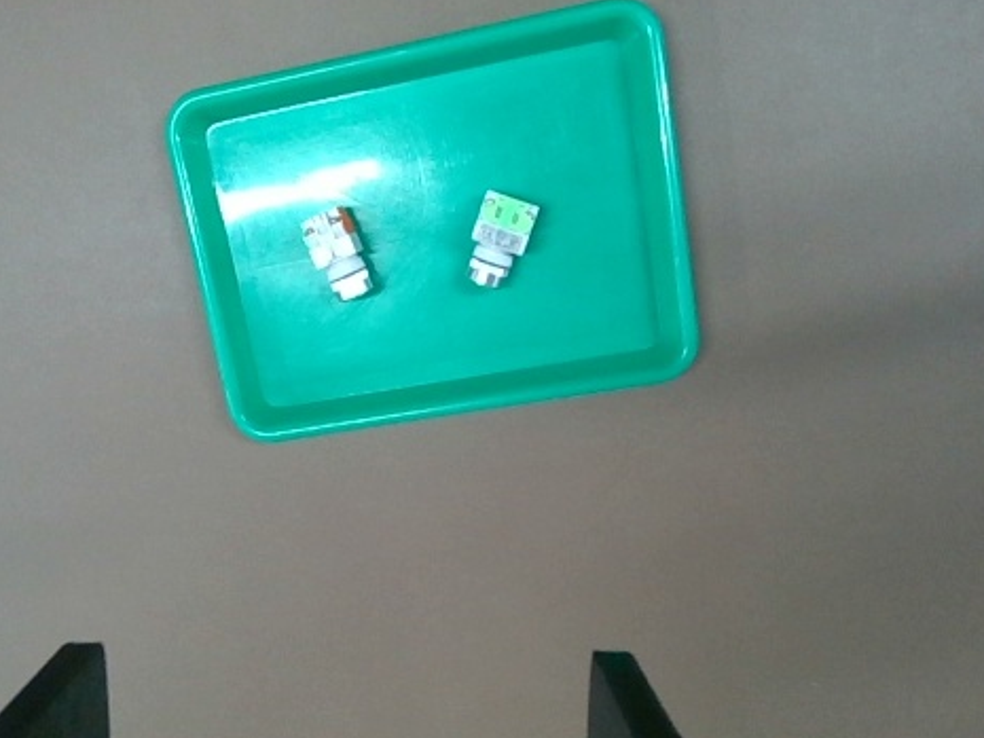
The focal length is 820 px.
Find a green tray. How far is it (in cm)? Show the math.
Position in the image: (547, 106)
Edges: (198, 263), (678, 183)
Apparent size = √((678 - 198)² + (263 - 183)²) = 487 px
True size ≈ 33.5 cm
Distance = focal length · true size / apparent size = 820 · 33.5 / 487 = 56.4 cm
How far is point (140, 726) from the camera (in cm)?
70.5
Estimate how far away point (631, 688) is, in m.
0.133
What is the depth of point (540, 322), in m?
0.592
